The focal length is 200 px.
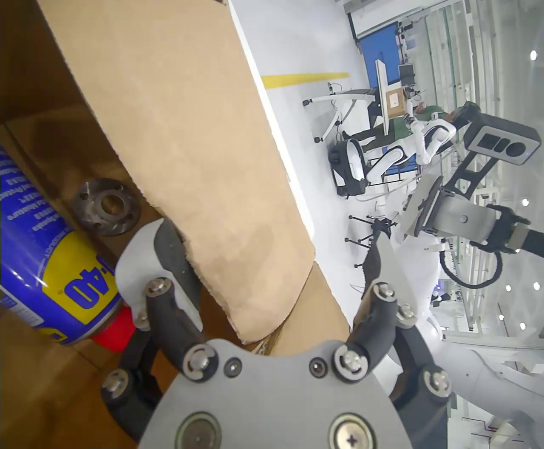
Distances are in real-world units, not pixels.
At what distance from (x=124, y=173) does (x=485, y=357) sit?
67.7 cm

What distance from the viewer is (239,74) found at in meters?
0.138

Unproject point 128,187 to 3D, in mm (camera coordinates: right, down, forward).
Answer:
(-155, -39, 206)

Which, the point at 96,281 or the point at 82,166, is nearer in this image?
the point at 96,281

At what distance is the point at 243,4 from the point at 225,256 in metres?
2.289

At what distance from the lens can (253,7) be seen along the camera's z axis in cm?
161.9

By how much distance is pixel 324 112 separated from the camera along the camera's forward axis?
8.638 feet

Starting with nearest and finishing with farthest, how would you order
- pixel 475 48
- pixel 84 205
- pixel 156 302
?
1. pixel 156 302
2. pixel 84 205
3. pixel 475 48

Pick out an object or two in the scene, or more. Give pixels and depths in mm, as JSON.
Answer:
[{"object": "dark metal flange disc", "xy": [106, 207], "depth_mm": 191}]

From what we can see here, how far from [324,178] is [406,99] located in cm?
115.9

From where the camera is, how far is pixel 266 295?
15.6 cm

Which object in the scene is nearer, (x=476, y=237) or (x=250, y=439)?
(x=250, y=439)

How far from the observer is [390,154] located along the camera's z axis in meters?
2.380

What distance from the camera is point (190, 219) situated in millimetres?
111

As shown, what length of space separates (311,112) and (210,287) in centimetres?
263.6

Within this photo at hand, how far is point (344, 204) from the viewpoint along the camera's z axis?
2906mm

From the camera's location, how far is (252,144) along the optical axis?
14.9 centimetres

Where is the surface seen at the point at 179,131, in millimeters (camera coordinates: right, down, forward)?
(-52, -50, 106)
